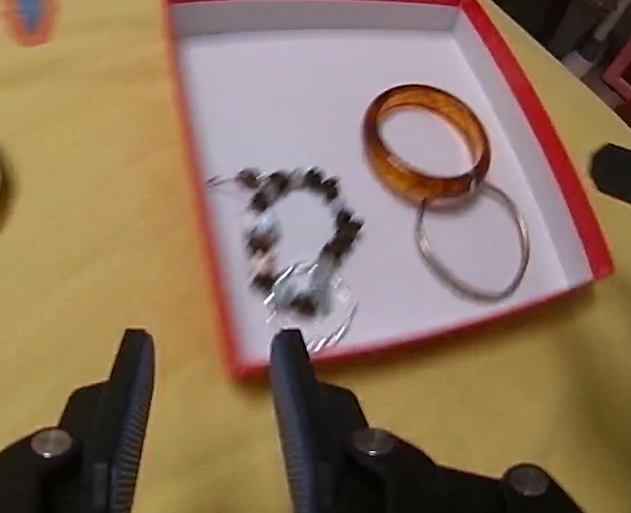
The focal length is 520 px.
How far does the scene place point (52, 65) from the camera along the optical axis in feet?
0.808

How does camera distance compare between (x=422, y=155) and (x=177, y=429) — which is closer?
(x=177, y=429)

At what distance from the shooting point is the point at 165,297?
215 mm

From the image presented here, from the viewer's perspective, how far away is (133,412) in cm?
9.0

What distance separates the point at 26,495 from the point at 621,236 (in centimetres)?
35.3

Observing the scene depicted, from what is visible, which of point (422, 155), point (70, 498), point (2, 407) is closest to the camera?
point (70, 498)

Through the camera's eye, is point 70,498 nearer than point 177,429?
Yes

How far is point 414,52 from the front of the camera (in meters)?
0.321

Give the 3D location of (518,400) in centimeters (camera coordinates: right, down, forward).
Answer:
(10.0, 7.0, 23.4)

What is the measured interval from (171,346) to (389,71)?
0.209 metres

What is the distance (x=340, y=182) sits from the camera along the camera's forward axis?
0.265m

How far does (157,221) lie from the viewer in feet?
0.749

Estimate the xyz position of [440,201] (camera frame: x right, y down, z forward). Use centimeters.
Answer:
(6.8, -2.8, 27.8)

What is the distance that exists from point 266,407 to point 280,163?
0.120 meters

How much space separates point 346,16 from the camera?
0.303 meters

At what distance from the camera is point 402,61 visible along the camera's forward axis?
314 mm

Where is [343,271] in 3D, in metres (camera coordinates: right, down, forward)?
(0.013, 0.007, 0.245)

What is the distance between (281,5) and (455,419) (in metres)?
0.241

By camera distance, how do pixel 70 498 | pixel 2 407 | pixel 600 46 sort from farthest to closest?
pixel 600 46 → pixel 2 407 → pixel 70 498

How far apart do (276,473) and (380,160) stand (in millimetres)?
160

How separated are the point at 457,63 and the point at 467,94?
28 millimetres

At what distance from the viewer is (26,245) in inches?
8.03

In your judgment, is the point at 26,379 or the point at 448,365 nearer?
the point at 26,379
